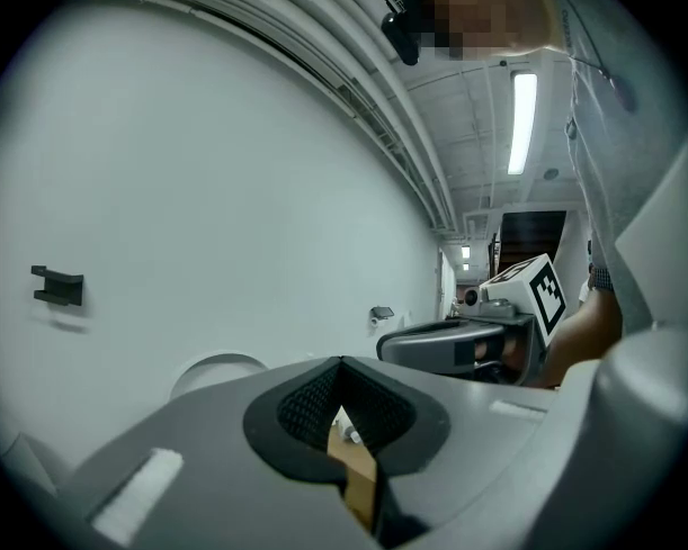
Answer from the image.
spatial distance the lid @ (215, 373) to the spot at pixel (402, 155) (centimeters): 218
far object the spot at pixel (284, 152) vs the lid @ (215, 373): spot at pixel (284, 152)
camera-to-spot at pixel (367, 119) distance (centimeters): 120
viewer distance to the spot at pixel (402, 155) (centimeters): 155
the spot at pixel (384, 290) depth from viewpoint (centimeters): 154
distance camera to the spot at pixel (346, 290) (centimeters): 112
